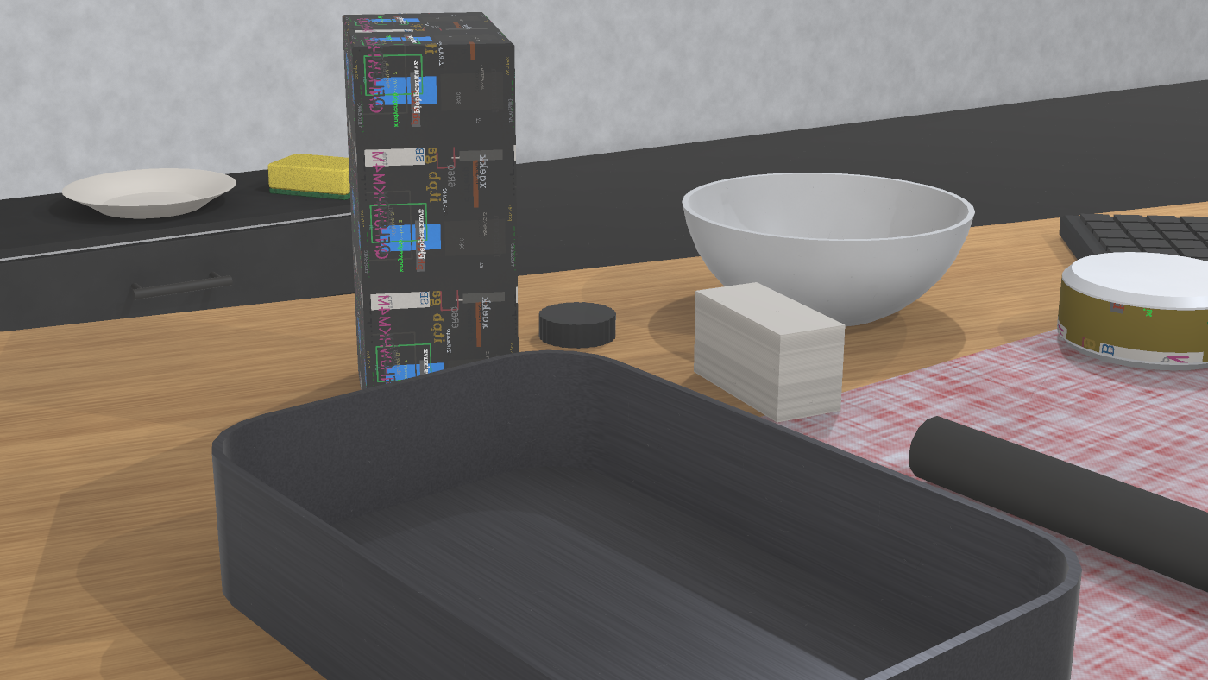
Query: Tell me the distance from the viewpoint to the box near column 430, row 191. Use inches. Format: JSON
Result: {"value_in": 24.5}
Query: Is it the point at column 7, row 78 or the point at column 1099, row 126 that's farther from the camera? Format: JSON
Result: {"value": "point at column 1099, row 126"}
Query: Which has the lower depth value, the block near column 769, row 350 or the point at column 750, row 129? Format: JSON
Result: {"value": "block near column 769, row 350"}
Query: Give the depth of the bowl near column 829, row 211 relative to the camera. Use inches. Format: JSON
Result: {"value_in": 34.9}
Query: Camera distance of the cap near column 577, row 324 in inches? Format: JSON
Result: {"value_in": 30.4}
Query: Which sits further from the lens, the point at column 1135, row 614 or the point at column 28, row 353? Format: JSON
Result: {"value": "point at column 28, row 353"}
